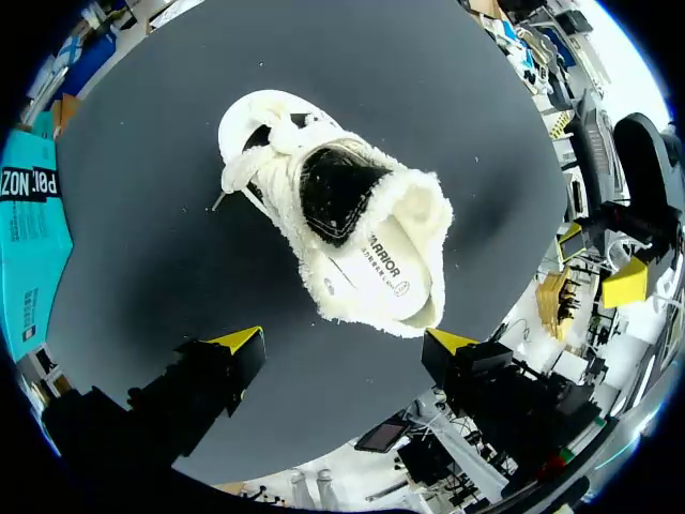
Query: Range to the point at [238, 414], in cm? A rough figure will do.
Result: I'd say 21 cm.
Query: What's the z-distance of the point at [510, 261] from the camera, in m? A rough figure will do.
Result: Approximately 0.28 m.
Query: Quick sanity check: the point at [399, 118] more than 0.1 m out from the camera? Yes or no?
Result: yes
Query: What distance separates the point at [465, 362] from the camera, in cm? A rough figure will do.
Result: It's roughly 7 cm from the lens.
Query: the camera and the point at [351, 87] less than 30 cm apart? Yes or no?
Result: yes
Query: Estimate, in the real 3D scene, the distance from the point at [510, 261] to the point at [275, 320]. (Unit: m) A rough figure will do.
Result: Looks like 0.33 m.
